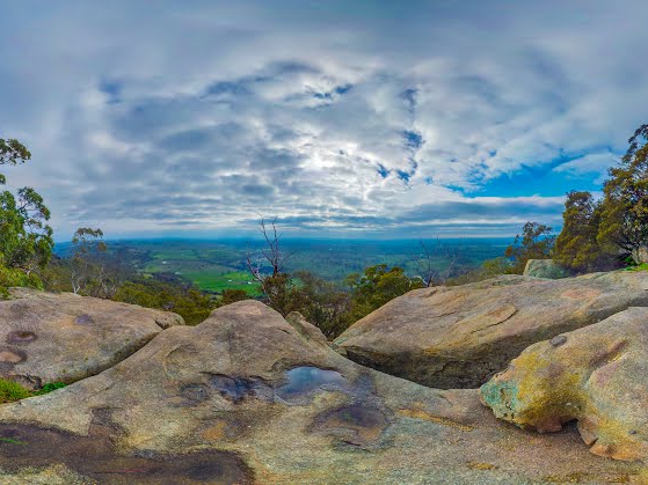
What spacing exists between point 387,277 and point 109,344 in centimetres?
2979

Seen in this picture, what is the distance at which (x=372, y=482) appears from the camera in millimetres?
9568

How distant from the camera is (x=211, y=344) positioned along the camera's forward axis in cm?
1597

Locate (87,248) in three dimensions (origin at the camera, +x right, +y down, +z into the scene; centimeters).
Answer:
(-2684, 68, 5438)

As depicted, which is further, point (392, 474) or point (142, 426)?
point (142, 426)

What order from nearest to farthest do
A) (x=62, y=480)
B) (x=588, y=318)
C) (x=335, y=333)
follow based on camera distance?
(x=62, y=480), (x=588, y=318), (x=335, y=333)

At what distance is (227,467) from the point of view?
1005 centimetres

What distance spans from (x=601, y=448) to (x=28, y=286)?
3064cm

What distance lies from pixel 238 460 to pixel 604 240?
4933 cm

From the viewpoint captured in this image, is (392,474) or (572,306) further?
(572,306)

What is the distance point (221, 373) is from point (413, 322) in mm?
9231

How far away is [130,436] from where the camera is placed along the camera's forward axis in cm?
1119

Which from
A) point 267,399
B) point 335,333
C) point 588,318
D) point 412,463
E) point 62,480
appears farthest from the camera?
point 335,333

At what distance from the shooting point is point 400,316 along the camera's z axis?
22.1m

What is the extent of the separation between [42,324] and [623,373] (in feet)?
61.6

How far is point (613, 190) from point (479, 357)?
4195 centimetres

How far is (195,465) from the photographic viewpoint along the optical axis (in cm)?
1003

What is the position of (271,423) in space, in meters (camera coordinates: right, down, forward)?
(-1.35, 4.51, 12.59)

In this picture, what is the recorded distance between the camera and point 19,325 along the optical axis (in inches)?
731

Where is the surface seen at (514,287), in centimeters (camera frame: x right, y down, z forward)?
(744, 182, 2159)

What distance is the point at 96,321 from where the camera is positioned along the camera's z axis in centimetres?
1966

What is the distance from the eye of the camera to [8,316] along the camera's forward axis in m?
19.2

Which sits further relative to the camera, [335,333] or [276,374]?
[335,333]
